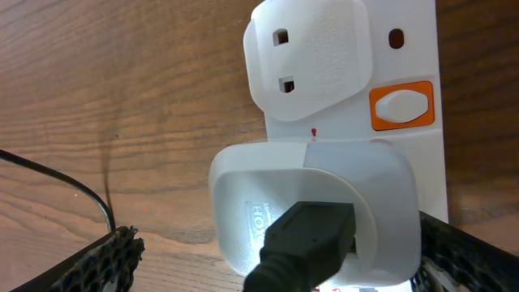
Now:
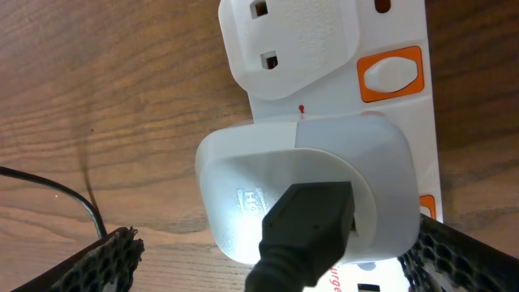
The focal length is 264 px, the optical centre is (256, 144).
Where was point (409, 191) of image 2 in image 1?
[411, 219]
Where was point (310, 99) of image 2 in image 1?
[322, 123]
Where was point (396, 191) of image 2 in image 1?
[398, 217]
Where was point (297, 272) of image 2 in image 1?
[292, 279]
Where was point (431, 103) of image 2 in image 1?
[440, 136]
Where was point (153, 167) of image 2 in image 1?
[169, 176]
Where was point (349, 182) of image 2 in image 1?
[351, 205]
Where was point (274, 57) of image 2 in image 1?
[291, 82]
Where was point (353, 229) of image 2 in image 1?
[352, 251]
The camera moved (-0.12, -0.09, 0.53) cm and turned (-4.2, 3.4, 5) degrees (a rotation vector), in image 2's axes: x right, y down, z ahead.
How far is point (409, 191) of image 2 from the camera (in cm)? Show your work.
Match in image 1: (411, 219)
Lens distortion: small
Corrected for the turn = (411, 219) rotated by (4.2, -3.4, -5) degrees = (393, 184)
Parallax in x = 393 − 409 = -16 px
Pixels from centre = 393 − 256 = 137 px
Depth = (focal length × move right − pixels from centre × move ahead) ÷ parallax = (264 × (-0.12) − 137 × 0.53) ÷ (-16) = (-31.68 − 72.61) ÷ (-16) = -104.29 ÷ (-16) = 6.5 cm
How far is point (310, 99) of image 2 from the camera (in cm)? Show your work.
Match in image 1: (322, 123)
Lens distortion: small
Corrected for the turn = (322, 123) rotated by (4.2, -3.4, -5) degrees = (303, 99)
Parallax in x = 303 − 310 = -7 px, too small to triangulate
Estimated depth ≈ 9.7 cm
